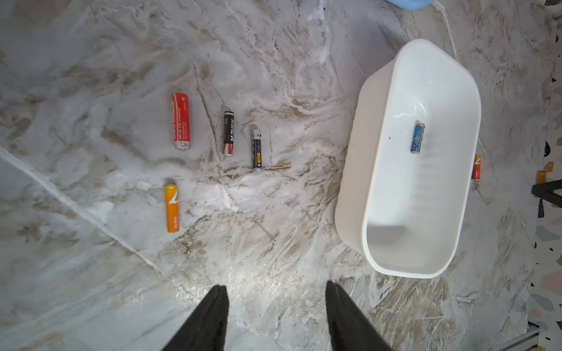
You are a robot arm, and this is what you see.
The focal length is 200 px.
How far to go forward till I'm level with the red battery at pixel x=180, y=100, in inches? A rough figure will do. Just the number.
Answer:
5
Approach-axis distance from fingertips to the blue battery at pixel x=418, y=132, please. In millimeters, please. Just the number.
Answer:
244
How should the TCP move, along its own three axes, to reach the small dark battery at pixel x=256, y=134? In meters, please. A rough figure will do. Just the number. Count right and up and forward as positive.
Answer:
[-0.02, 0.04, 0.15]
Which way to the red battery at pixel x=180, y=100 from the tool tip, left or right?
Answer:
left
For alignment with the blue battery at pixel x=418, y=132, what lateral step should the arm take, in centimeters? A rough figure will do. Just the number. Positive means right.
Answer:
22
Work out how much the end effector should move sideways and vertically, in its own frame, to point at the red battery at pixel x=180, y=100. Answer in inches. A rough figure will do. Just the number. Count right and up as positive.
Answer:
[-4, 3]
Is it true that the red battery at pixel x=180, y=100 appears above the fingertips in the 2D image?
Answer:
yep
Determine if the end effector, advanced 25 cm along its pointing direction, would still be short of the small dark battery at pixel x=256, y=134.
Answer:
nope
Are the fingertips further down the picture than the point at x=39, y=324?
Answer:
nope
